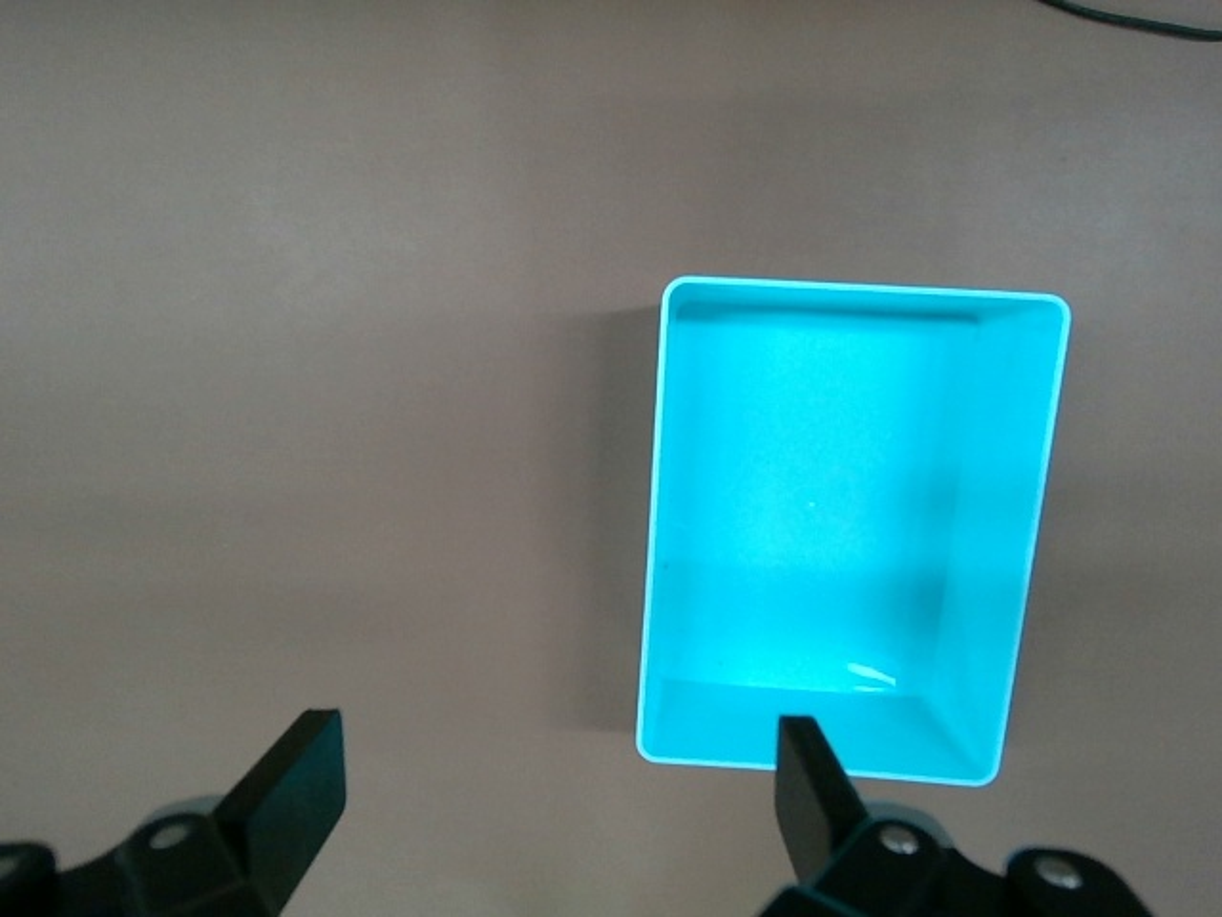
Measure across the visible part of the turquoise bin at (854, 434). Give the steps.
Physical size ≈ 25.9 cm
Opposite edges: (651, 518), (1036, 540)
Size in the image = sqrt((1036 - 651)^2 + (540 - 518)^2) = 386 px
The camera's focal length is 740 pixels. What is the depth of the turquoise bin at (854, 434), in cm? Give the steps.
Distance = focal length * physical size / size in the image = 740 * 25.9 / 386 = 49.7 cm
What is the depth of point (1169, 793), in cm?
58.1
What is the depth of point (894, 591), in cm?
56.3
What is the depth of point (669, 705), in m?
0.555
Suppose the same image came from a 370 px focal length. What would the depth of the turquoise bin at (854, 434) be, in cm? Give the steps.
Distance = focal length * physical size / size in the image = 370 * 25.9 / 386 = 24.8 cm
